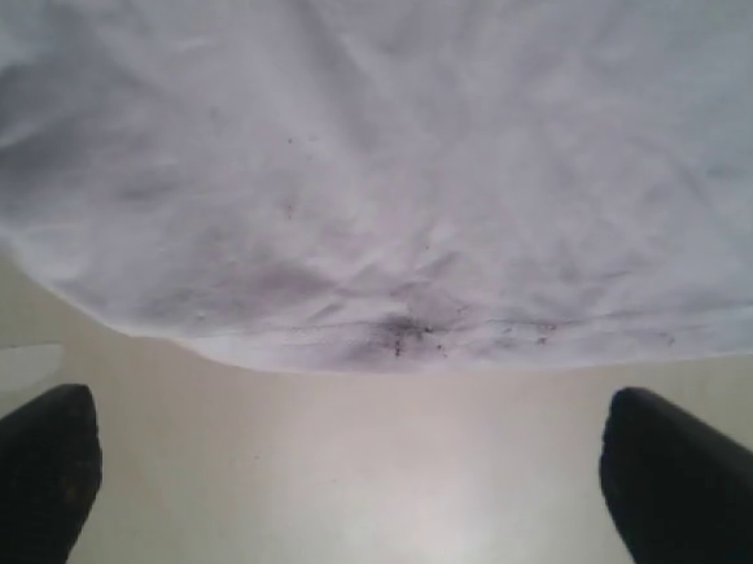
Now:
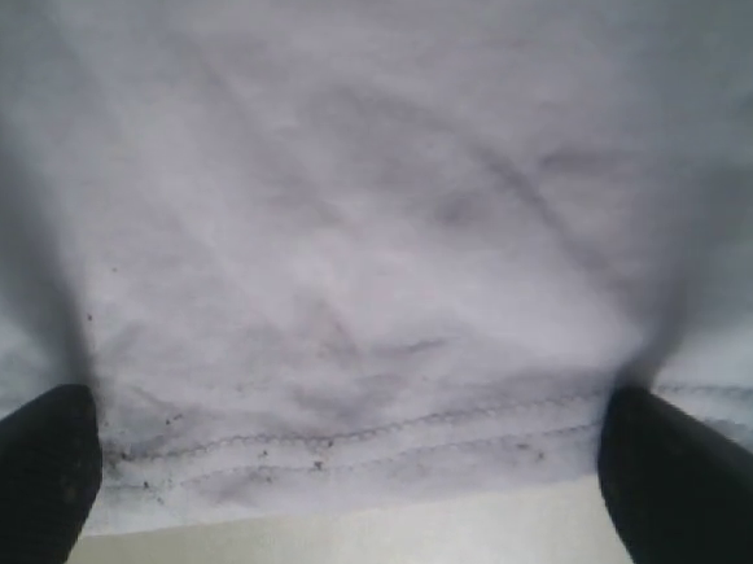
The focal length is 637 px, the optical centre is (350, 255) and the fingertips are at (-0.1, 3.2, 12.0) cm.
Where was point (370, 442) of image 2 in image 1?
[576, 328]
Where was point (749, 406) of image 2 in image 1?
out of view
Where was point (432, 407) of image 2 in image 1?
[615, 309]
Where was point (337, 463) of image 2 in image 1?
[553, 339]
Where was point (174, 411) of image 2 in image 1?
[463, 304]
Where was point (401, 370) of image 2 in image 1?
[601, 287]
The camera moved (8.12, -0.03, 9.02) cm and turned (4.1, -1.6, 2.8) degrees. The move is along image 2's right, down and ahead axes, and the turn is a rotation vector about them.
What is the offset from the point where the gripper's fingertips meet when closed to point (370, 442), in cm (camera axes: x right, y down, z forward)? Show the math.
Same point in image 1: (576, 328)
Lens distortion: small
Corrected for the turn = (576, 328) rotated by (-4.1, 1.6, -2.8) degrees = (603, 364)
Shift in x = 603 − 370 = 233 px
Pixels from centre = 603 − 350 = 253 px
Depth = (focal length × move right − pixels from centre × move ahead) / shift = (637 × 8.12 − 253 × 9.02) / 233 = (5172.44 − 2282.06) / 233 = 2890.38 / 233 = 12.4 cm
Right of the camera = (x − centre x) × depth / focal length = (370 − 350) × 12.4 / 637 = 0.4 cm
Down from the camera = (y − centre y) × depth / focal length = (442 − 255) × 12.4 / 637 = 3.6 cm
Offset = (right, down, depth) − fingertips = (0.4, 3.6, 12.4) − (-0.1, 3.2, 12.0) = (0.5, 0.4, 0.4) cm
Between the fingers? yes
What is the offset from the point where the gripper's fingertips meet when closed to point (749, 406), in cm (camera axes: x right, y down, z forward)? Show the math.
Same point in image 1: out of view, so can't triangulate
Depth by eye ≈ 12.1 cm
Right of the camera = (x − centre x) × depth / focal length = (749 − 350) × 12.1 / 637 = 7.6 cm
Down from the camera = (y − centre y) × depth / focal length = (406 − 255) × 12.1 / 637 = 2.9 cm
Offset = (right, down, depth) − fingertips = (7.6, 2.9, 12.1) − (-0.1, 3.2, 12.0) = (7.7, -0.3, 0.1) cm
Between the fingers? no
